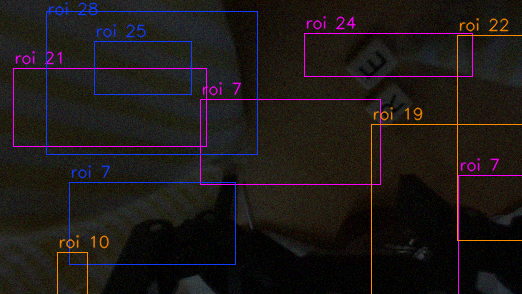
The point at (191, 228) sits 114 mm from the camera.
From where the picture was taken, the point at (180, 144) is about 146 mm away.
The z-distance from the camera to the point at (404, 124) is 166 mm.
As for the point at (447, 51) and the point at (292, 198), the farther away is the point at (292, 198).
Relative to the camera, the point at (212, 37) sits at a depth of 126 mm.
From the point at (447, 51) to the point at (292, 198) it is 115 mm.
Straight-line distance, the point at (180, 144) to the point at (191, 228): 47 mm.
